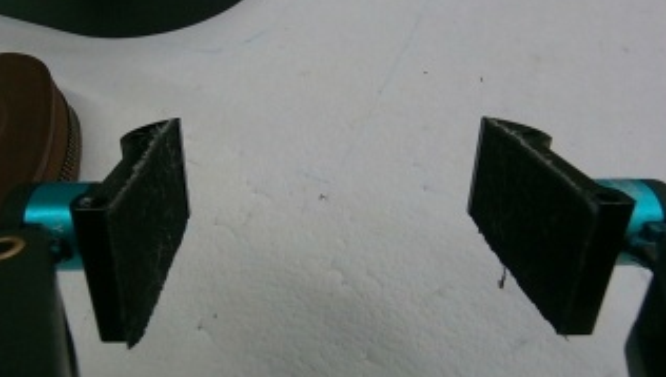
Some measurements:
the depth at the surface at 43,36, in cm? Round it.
About 24 cm
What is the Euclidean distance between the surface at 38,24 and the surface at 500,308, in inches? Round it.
About 11 in
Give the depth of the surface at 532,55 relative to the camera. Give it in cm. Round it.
About 23 cm
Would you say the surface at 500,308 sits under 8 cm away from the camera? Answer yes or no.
No
